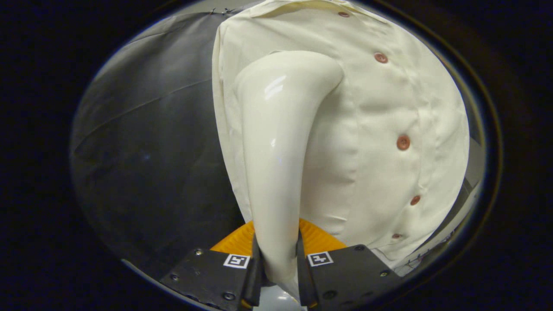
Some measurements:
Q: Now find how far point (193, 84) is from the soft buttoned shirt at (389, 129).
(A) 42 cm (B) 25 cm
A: (A) 42 cm
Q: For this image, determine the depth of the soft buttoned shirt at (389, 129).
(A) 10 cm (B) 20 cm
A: (A) 10 cm
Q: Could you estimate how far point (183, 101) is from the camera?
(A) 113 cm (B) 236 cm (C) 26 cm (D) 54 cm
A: (C) 26 cm
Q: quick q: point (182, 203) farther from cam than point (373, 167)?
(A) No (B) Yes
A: (B) Yes
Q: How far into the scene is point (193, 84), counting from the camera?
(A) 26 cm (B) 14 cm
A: (A) 26 cm
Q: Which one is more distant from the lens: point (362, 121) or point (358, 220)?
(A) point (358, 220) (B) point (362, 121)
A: (A) point (358, 220)
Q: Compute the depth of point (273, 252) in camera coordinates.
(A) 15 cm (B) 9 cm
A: (B) 9 cm
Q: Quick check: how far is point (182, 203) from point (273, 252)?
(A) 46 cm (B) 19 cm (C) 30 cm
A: (C) 30 cm
